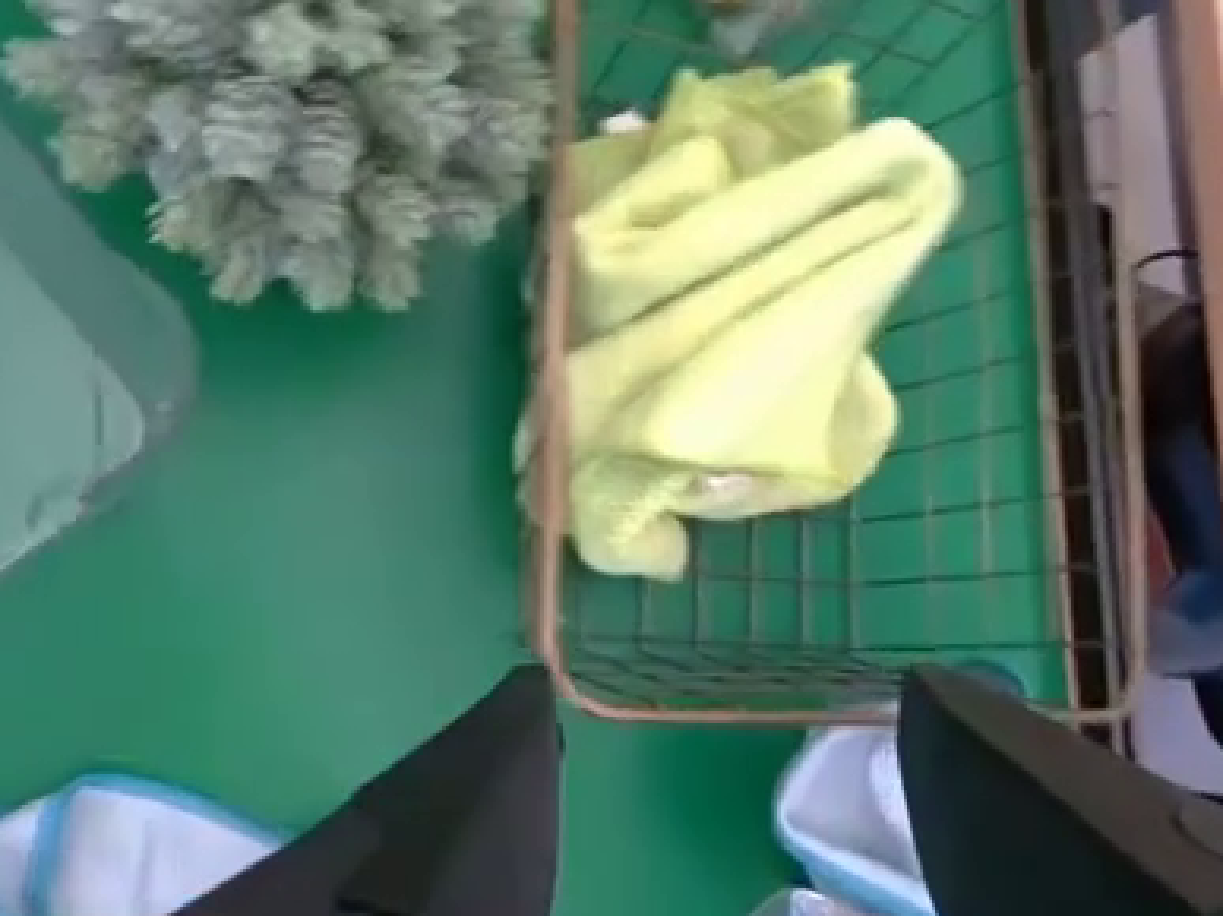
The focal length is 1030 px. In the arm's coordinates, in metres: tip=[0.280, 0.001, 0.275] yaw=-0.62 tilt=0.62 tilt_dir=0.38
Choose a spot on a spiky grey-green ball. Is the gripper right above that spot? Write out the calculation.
Spiky grey-green ball: pixel (327, 115)
Where the gripper would land: (379, 723)
Error right in the picture ≈ -0.036 m
Error up in the picture ≈ 0.159 m
Picture right, in the arm's axes = (cos(yaw), sin(yaw)) = (cos(-0.62), sin(-0.62)) = (0.814, -0.581)
Picture up, in the arm's axes = (-sin(yaw), cos(yaw)) = (0.581, 0.814)
Move = error right × picture right + error up × picture up = -0.036 × (0.814, -0.581) + 0.159 × (0.581, 0.814) = (0.063, 0.150) m
New position = tip + move = (0.280, 0.001) + (0.063, 0.150) = (0.343, 0.151) m
Length of the move = √(0.063² + 0.150²) = 0.163 m
Lined up (within 0.02 m)? 0.163 ≥ 0.02, so no
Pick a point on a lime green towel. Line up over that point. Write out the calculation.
Lime green towel: pixel (763, 210)
Where the gripper would land: (379, 723)
Error right in the picture ≈ 0.096 m
Error up in the picture ≈ 0.158 m
Picture right, in the arm's axes = (cos(yaw), sin(yaw)) = (cos(-0.62), sin(-0.62)) = (0.814, -0.581)
Picture up, in the arm's axes = (-sin(yaw), cos(yaw)) = (0.581, 0.814)
Move = error right × picture right + error up × picture up = 0.096 × (0.814, -0.581) + 0.158 × (0.581, 0.814) = (0.170, 0.073) m
New position = tip + move = (0.280, 0.001) + (0.170, 0.073) = (0.450, 0.074) m
Length of the move = √(0.170² + 0.073²) = 0.185 m
Lined up to begin with (within 0.02 m)? 0.185 ≥ 0.02, so no
